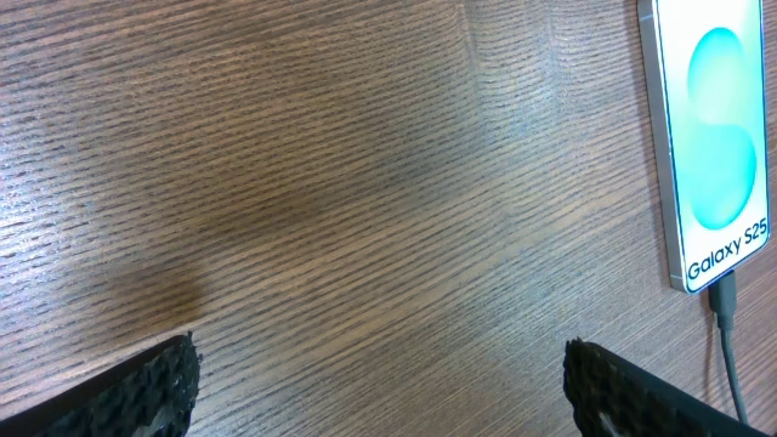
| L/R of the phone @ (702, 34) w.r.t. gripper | right |
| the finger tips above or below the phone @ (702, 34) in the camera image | below |
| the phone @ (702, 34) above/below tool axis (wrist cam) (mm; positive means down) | -70 |
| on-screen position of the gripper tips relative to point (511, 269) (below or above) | below |
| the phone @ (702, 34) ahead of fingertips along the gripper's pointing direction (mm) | 115 |
